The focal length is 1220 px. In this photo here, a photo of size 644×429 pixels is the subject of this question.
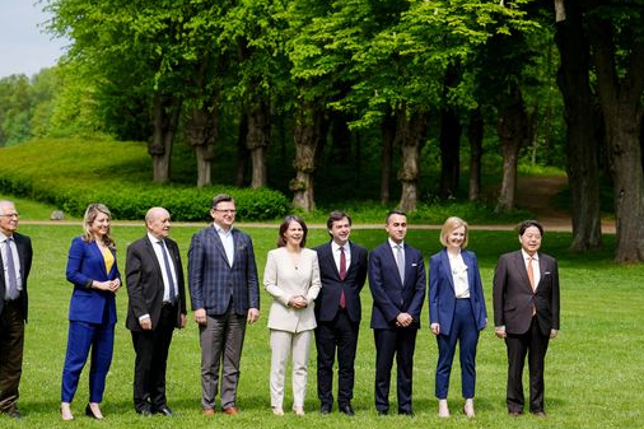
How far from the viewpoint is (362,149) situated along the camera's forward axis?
69.5 meters

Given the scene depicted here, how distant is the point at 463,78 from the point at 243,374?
25.1 m

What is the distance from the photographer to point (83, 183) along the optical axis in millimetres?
52919

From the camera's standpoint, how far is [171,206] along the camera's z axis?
153ft

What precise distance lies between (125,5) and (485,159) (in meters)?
30.9

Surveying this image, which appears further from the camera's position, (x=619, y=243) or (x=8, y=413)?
(x=619, y=243)

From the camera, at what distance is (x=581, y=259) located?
33718mm

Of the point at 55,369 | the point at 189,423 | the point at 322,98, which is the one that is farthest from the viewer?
the point at 322,98

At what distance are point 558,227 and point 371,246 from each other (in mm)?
13021

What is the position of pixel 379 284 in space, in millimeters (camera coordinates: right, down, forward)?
(615, 743, 12923)

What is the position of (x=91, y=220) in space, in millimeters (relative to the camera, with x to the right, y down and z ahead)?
(-2332, 64, 12343)

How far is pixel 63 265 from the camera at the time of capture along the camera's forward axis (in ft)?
109

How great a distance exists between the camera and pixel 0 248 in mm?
12534

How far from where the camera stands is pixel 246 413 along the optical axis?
42.6ft

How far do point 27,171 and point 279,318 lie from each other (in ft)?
160

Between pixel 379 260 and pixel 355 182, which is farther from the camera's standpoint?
pixel 355 182

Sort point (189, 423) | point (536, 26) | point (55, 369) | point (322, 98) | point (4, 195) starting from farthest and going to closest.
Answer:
point (4, 195) → point (322, 98) → point (536, 26) → point (55, 369) → point (189, 423)

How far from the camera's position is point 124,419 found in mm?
12610

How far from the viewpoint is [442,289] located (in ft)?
42.1

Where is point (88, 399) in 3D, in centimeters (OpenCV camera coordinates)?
(-271, 214, 1417)

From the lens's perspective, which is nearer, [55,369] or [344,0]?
[55,369]

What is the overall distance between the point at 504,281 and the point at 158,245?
146 inches

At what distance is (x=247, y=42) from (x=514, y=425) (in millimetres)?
38073
